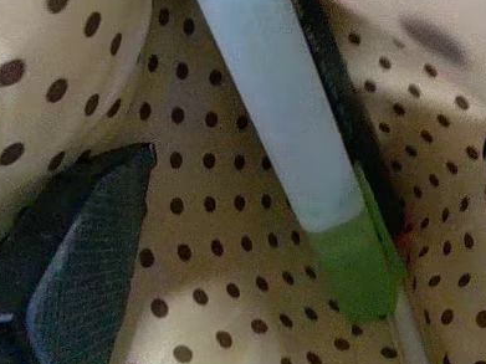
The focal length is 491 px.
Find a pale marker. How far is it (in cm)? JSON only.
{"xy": [274, 107], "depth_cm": 10.3}
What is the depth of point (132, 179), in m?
0.09
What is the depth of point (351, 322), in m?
0.12
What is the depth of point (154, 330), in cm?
11.0
